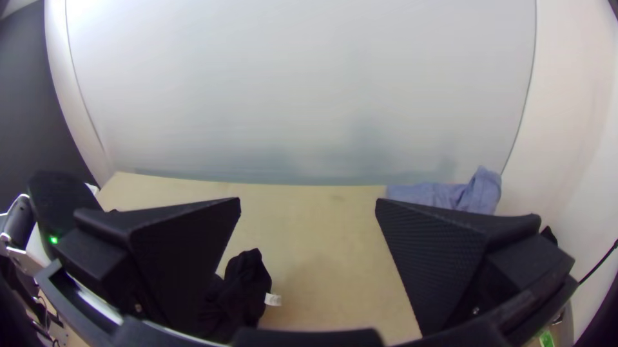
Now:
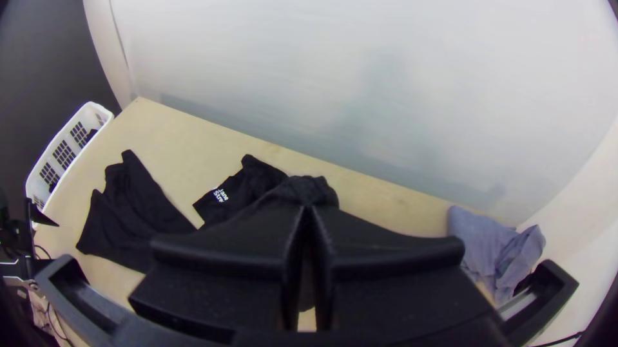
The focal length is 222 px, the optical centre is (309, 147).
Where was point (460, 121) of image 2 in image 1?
[370, 114]
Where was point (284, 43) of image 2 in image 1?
[214, 101]
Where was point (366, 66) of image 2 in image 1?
[275, 99]
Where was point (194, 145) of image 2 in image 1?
[164, 197]
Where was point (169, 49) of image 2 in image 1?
[134, 128]
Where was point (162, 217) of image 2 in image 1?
hidden
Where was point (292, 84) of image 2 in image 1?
[229, 133]
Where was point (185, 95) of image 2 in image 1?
[155, 166]
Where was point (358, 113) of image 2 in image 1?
[285, 140]
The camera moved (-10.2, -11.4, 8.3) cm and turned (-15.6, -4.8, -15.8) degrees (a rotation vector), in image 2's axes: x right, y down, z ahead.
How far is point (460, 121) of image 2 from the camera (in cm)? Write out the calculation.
Match in image 1: (370, 114)
Lens distortion: too large to triangulate
Estimated depth ≈ 40.8 cm
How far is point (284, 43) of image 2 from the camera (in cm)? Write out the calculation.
Match in image 1: (214, 101)
Lens distortion: too large to triangulate
Estimated depth ≈ 44.8 cm
